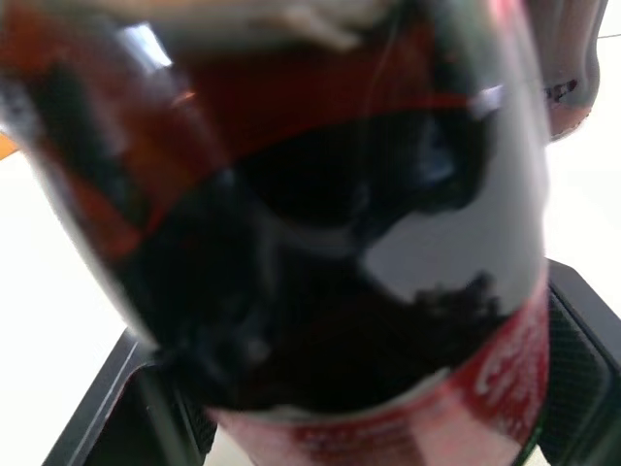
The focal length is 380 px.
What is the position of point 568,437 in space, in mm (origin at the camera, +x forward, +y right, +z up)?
(64, 44, -35)

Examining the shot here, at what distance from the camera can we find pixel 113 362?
0.067 m

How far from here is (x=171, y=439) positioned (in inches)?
2.69

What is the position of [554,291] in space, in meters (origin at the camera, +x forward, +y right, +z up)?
(0.066, 0.043, -0.010)

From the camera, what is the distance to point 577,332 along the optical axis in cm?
6.0

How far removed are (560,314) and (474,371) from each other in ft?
0.062

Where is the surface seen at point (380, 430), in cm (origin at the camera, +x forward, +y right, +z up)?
(6.5, 1.3, -3.4)

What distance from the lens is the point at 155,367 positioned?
0.061m

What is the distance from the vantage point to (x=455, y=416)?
64 mm

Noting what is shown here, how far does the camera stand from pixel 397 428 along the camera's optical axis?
0.064 meters

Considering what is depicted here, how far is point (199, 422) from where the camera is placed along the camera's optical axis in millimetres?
71

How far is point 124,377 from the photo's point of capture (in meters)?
0.059

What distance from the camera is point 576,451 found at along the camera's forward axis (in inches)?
2.52
